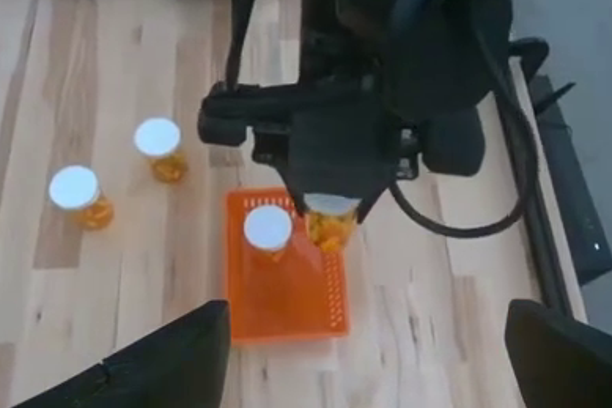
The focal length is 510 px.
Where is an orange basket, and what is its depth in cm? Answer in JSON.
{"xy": [285, 292], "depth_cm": 53.1}
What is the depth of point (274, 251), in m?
0.51
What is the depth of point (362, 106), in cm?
27.1
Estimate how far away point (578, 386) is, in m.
0.08
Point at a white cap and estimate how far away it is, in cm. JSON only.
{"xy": [268, 219], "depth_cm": 48.9}
